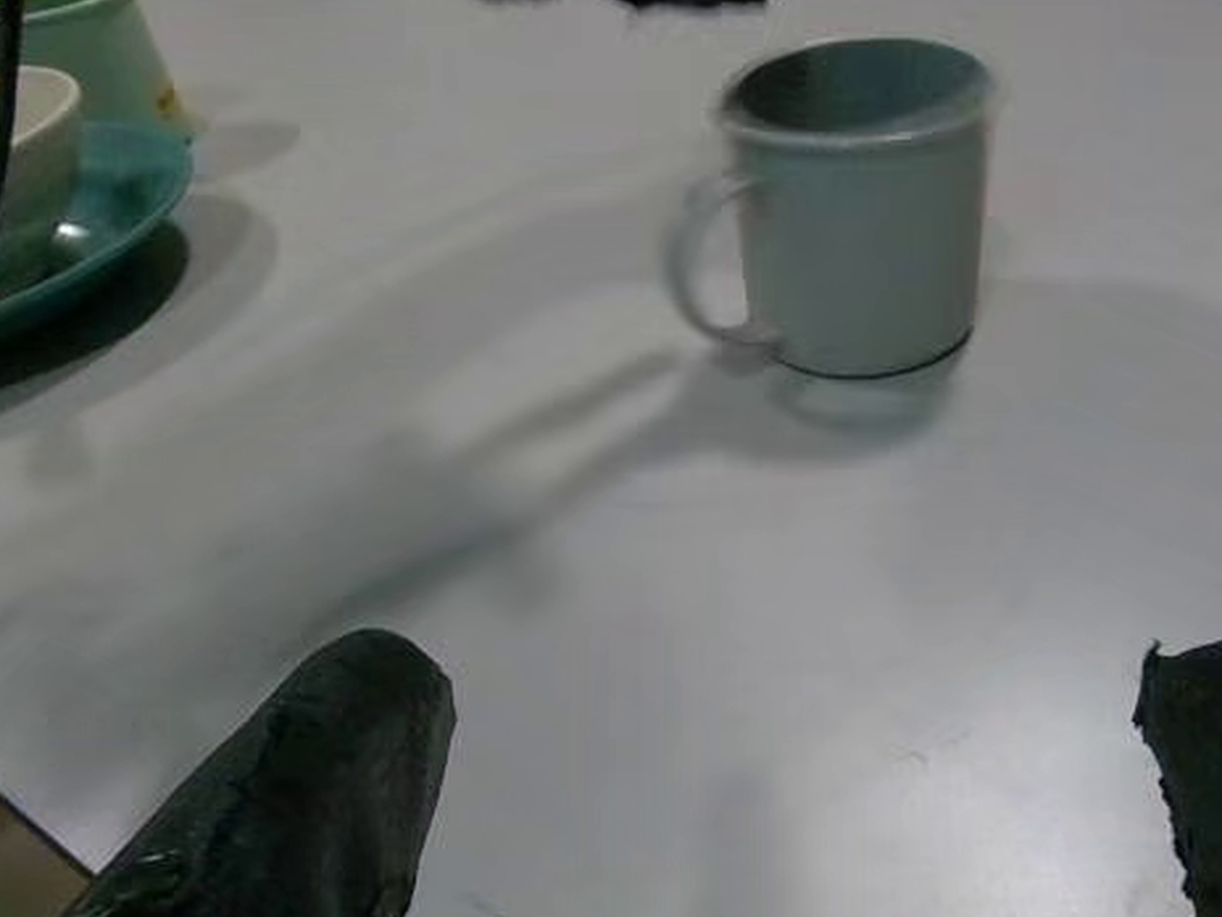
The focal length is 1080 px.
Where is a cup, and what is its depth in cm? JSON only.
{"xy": [859, 140], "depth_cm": 28.8}
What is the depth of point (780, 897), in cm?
21.4
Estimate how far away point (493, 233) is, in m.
0.442
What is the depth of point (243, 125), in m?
0.575
